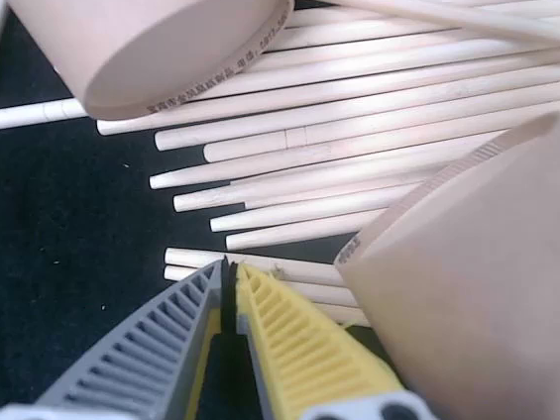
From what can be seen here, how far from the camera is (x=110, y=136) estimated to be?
0.471 feet

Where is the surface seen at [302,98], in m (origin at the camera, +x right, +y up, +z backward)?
(0.007, 0.035, -0.139)

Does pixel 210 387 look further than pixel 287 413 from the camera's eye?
Yes

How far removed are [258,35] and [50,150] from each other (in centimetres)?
7.6

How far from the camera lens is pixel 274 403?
84mm

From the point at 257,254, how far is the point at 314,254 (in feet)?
0.058

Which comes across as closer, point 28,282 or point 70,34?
point 70,34

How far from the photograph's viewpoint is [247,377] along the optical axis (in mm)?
135

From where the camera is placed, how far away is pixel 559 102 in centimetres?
13.6

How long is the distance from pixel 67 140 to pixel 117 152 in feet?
0.056

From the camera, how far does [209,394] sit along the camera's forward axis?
0.445ft

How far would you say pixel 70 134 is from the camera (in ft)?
0.474

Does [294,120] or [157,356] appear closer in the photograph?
[157,356]

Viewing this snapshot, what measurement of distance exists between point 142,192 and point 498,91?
114 mm

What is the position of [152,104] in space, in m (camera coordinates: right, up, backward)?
(-0.036, 0.029, -0.125)

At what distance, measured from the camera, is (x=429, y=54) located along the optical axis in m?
0.140

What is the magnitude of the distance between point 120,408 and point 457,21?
135 mm

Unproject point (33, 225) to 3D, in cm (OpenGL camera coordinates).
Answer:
(-7.8, -0.5, -14.2)

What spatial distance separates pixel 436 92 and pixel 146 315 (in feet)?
0.343

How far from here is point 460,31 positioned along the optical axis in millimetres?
140

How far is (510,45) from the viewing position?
0.457 feet
